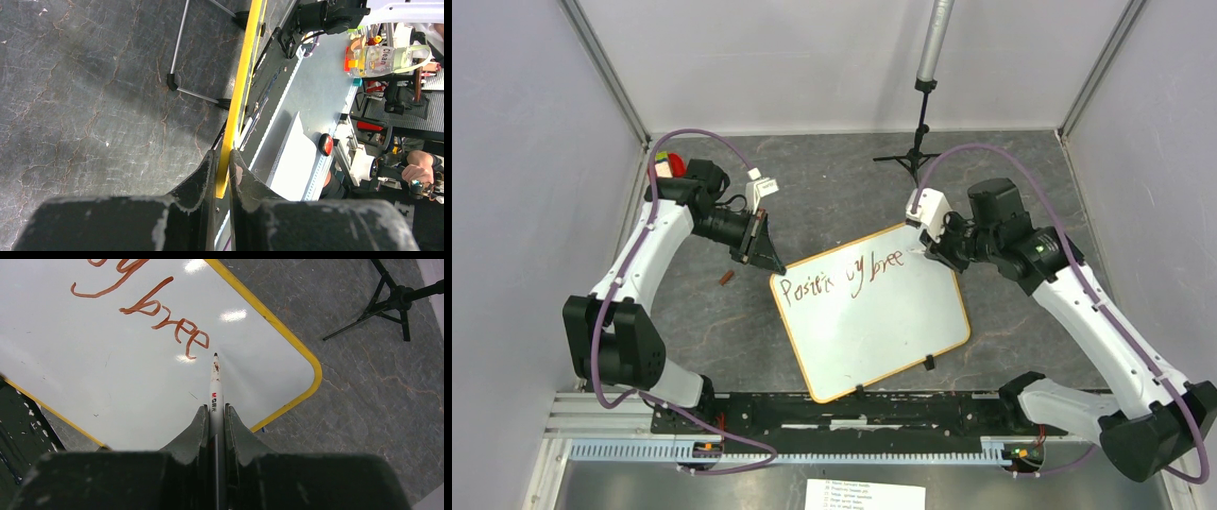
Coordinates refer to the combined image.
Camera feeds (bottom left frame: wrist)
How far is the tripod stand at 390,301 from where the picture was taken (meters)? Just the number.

0.359

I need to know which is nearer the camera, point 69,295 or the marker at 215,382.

marker at 215,382

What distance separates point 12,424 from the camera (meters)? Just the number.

0.307

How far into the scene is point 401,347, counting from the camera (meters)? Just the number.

0.438

